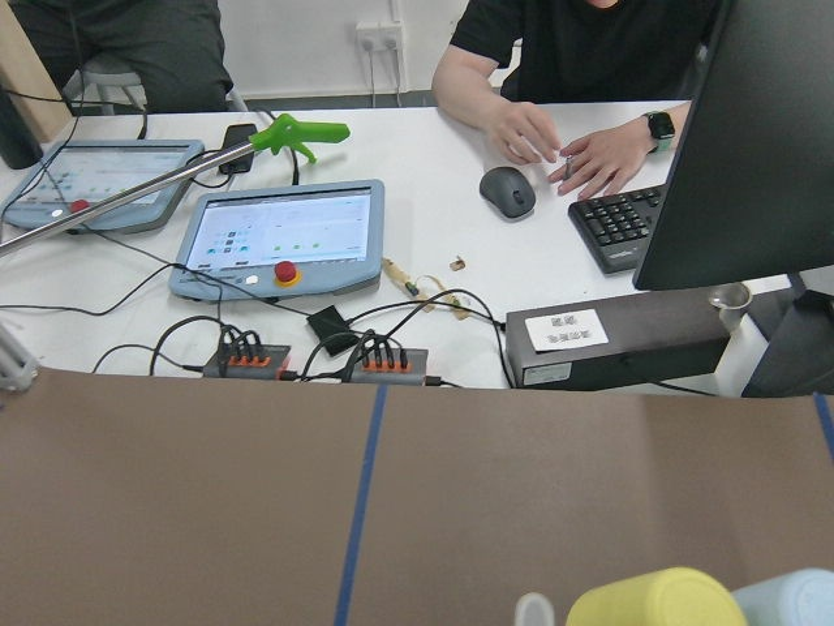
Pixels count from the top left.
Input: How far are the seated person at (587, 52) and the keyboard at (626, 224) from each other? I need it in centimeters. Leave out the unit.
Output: 43.0
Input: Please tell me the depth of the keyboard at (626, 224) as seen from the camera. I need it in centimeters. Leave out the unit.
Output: 83.8
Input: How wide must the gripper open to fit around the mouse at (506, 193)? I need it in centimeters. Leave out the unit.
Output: 6.4
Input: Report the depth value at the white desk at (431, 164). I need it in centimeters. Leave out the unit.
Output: 100.0
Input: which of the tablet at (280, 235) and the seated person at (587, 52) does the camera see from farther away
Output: seated person
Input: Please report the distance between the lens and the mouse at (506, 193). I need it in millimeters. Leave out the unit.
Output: 893
